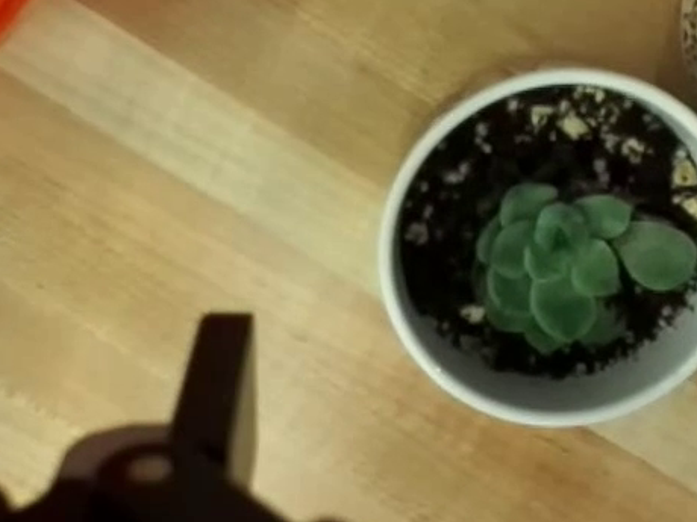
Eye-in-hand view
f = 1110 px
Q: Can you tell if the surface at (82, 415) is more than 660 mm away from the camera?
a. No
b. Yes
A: a
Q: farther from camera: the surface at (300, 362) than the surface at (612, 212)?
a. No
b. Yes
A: b
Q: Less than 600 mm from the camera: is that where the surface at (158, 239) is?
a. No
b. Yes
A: b
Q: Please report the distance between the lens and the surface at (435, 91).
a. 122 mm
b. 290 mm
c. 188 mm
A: b
